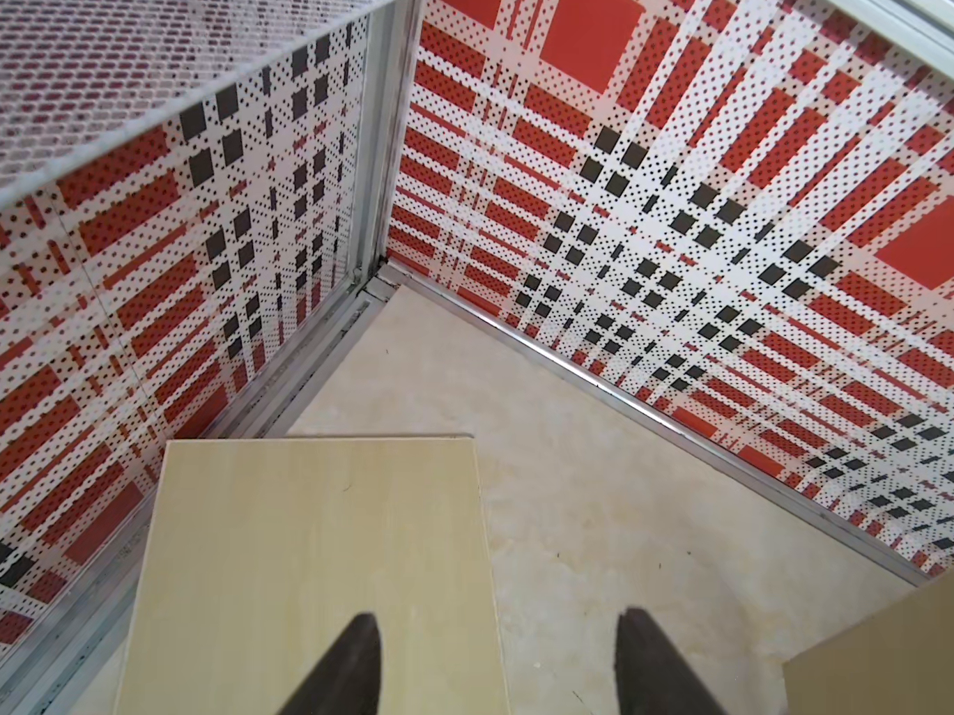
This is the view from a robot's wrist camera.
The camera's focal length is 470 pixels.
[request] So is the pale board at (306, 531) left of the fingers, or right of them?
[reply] Left.
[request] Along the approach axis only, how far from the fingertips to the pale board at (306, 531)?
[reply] 26.7 cm.
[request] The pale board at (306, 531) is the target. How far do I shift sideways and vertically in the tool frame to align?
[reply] Left by 17.8 cm and down by 23.5 cm.
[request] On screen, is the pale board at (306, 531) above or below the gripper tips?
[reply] Above.
